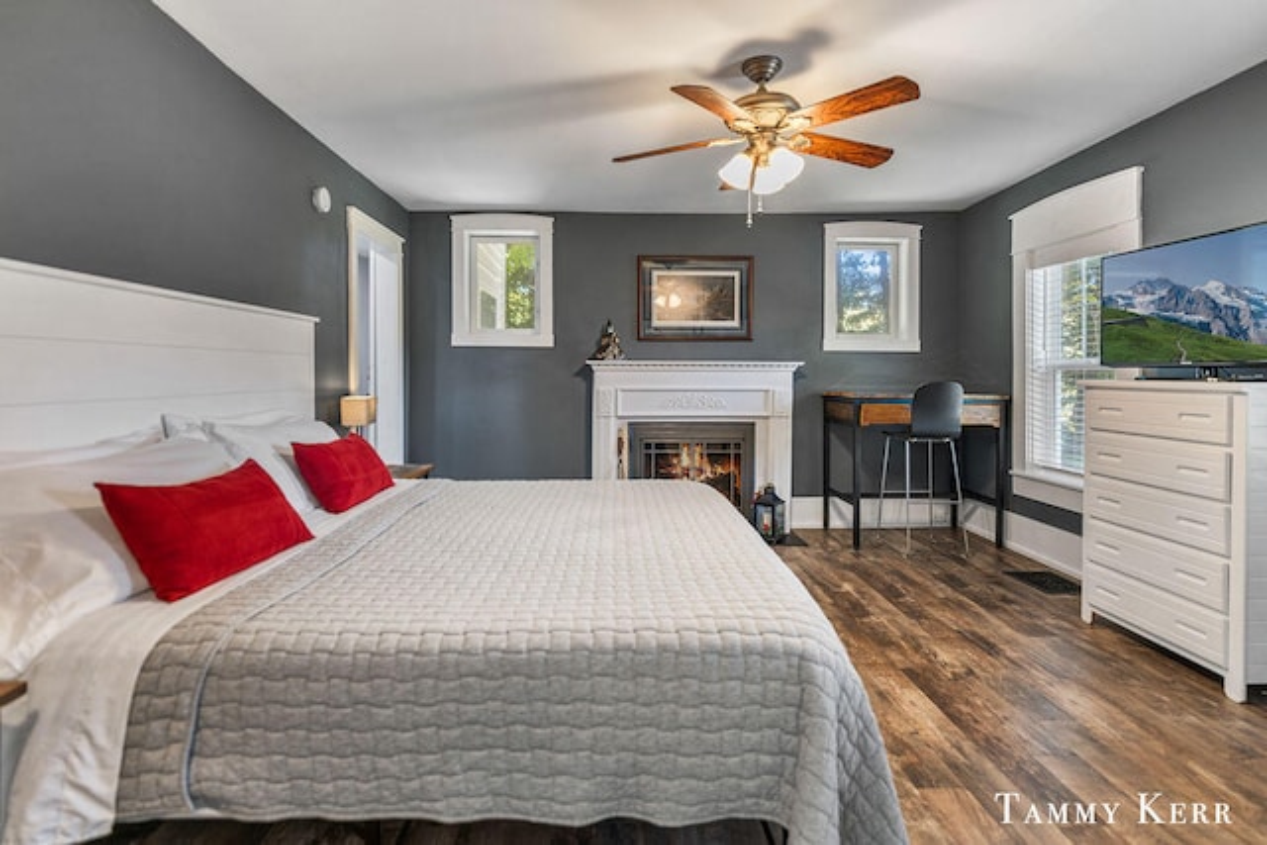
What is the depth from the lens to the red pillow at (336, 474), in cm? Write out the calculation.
Edges: (303, 442), (338, 514)
Real size across the view ≈ 30.0 cm
Apparent size = √((338 - 303)² + (514 - 442)²) = 80 px
Focal length ≈ 670 px
Depth = focal length × real size / apparent size = 670 × 30.0 / 80 = 251.2 cm
